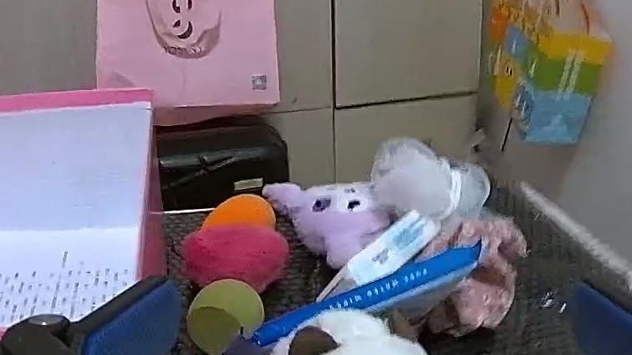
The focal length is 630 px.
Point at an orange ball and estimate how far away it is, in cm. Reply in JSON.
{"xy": [240, 214], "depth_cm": 41.5}
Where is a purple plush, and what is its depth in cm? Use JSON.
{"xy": [341, 214], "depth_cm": 41.8}
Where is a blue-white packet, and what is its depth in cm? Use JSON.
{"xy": [387, 281], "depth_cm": 28.0}
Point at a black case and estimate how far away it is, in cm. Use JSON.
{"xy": [223, 164], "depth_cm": 100.0}
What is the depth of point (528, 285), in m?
0.390
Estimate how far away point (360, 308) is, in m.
0.267
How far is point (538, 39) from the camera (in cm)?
96.8
